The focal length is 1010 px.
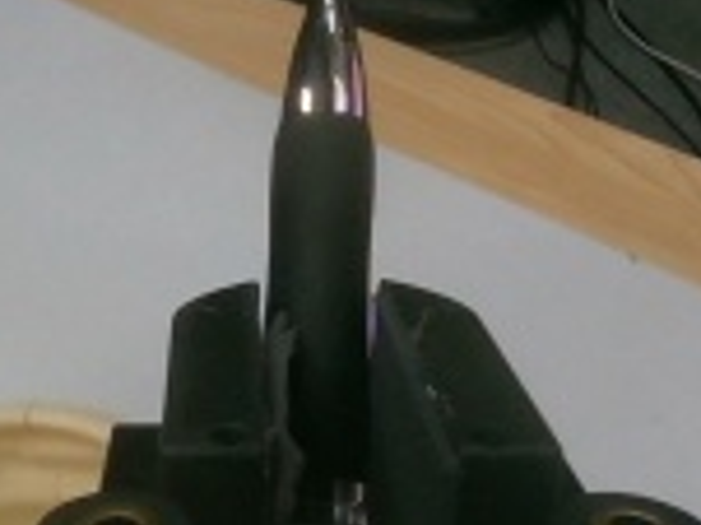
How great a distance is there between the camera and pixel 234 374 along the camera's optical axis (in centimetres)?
8.7

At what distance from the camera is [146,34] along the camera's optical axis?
0.532m

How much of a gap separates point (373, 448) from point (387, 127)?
38.7 cm

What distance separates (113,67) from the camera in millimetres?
475

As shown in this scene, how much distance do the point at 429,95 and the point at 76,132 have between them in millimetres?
169

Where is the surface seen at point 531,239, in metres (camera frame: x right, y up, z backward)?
(0.065, 0.008, -0.388)

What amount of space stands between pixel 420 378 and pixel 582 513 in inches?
0.72

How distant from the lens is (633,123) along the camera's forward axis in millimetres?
1560

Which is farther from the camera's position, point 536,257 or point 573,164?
point 573,164

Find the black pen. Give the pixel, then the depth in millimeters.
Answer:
[318,239], 99 millimeters

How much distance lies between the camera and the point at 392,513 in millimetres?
89

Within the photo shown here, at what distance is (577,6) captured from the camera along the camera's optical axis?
1776 millimetres

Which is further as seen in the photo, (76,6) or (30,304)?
(76,6)

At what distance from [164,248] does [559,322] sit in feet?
0.478

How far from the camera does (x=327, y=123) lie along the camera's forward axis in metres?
0.100

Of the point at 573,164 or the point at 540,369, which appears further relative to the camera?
the point at 573,164

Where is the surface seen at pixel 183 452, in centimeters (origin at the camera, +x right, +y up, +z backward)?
(-1.3, -1.5, -7.5)

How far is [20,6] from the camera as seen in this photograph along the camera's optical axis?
1.698ft
